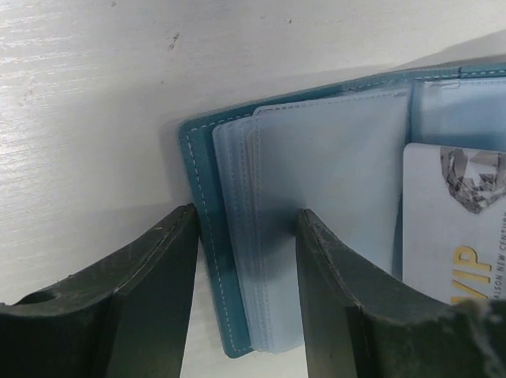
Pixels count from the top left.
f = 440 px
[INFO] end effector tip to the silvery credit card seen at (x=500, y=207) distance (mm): 84
